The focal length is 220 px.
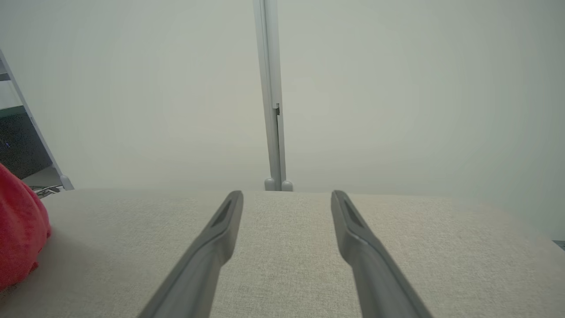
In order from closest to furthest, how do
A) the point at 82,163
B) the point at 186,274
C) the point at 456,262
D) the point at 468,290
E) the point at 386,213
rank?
the point at 186,274
the point at 468,290
the point at 456,262
the point at 386,213
the point at 82,163

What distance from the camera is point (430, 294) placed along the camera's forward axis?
22.9cm

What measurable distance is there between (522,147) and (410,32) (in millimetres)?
456

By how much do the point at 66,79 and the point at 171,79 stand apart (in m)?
0.430

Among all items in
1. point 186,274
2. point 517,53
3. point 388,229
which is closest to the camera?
point 186,274

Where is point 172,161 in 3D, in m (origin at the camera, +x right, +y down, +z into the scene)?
(-0.420, -0.059, 0.841)

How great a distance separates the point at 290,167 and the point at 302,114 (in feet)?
0.609

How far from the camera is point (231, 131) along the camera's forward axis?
0.743 meters

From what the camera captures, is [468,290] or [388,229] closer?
[468,290]

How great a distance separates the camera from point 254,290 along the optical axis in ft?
0.797

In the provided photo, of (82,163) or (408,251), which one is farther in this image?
(82,163)

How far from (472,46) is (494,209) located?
40.5 centimetres

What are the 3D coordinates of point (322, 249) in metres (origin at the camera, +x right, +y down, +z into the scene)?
(0.056, 0.099, 0.294)

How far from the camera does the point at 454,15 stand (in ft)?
1.593

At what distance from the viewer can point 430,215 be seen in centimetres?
36.4

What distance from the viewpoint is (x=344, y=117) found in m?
0.642

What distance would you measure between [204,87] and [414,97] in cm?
62.1

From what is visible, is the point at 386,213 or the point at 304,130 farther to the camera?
the point at 304,130

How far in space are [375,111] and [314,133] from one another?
18.6cm

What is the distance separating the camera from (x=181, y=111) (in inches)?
29.16

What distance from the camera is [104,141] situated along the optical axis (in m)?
0.850

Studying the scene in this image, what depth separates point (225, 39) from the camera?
61.9 centimetres

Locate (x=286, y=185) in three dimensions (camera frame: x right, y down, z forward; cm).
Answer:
(1.7, 3.1, 78.5)
